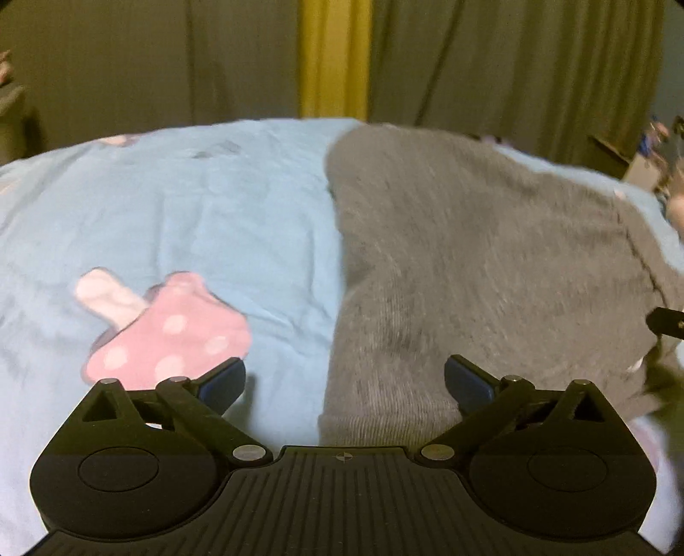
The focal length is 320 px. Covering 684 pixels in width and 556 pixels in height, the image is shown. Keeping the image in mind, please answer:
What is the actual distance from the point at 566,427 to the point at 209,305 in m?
0.20

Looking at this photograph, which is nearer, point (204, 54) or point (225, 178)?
point (225, 178)

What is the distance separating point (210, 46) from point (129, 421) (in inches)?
45.23

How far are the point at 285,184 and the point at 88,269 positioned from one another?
0.21 metres

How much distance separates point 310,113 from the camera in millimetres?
956

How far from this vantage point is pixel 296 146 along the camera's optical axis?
0.39 meters

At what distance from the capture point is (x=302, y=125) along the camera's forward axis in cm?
46.3

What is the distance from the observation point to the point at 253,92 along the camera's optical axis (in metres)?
0.90

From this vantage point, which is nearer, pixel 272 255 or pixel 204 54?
pixel 272 255

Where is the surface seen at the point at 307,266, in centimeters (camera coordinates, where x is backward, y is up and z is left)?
(-23.3, 1.3, 2.9)

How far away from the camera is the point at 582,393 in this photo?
7.5 cm

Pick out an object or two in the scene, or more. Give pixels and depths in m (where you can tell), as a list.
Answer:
- grey pants (449, 265)
- light blue bedspread (193, 214): 0.263 m

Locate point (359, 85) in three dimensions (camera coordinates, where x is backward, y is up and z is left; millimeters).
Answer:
(-888, 632, -40)

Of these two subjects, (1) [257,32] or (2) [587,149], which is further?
(2) [587,149]

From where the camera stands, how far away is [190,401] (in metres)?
0.08

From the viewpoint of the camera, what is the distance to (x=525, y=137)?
1.07m

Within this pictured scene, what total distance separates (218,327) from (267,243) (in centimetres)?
8.7

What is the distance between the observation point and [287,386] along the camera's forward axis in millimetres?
168
